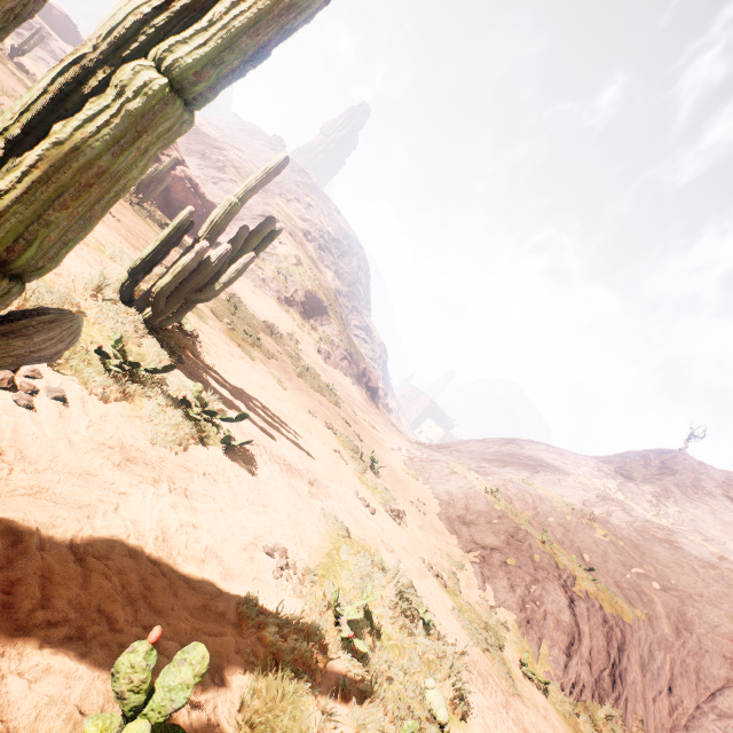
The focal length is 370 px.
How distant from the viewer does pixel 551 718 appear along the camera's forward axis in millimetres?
7355

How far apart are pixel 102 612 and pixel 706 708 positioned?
1704 centimetres

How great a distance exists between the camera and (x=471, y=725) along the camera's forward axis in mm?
4637

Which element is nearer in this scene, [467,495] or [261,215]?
[467,495]

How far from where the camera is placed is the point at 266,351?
562 inches

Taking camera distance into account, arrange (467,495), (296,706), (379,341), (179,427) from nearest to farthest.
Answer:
(296,706)
(179,427)
(467,495)
(379,341)

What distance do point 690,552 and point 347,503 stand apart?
18.8 meters

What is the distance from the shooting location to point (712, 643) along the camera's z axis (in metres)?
12.5

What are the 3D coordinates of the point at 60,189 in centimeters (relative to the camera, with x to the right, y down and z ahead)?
(-132, -76, 158)

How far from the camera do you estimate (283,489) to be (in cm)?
576

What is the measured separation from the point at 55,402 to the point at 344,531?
4.58 metres

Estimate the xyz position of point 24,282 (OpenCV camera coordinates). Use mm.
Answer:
(-1620, -399, 1736)

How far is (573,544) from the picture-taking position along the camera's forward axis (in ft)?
52.9

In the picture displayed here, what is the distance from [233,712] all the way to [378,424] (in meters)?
31.0

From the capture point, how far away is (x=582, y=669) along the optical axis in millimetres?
9633

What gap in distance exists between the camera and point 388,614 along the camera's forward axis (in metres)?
5.05

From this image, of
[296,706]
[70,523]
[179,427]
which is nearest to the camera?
[70,523]

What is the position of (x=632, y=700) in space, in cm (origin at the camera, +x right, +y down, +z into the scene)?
(738, 925, 1016)

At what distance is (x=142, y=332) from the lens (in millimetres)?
5941

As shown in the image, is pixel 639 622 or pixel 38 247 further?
pixel 639 622

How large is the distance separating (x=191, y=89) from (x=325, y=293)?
46.9 m

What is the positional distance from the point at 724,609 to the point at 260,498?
1847 cm
